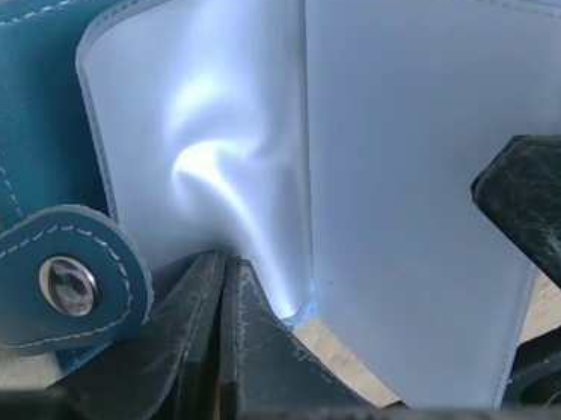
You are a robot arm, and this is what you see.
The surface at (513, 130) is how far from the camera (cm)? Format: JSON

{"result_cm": 10.6}

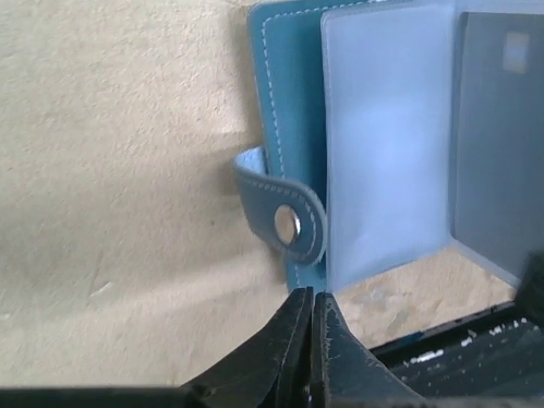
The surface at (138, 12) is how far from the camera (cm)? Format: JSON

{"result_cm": 13.8}

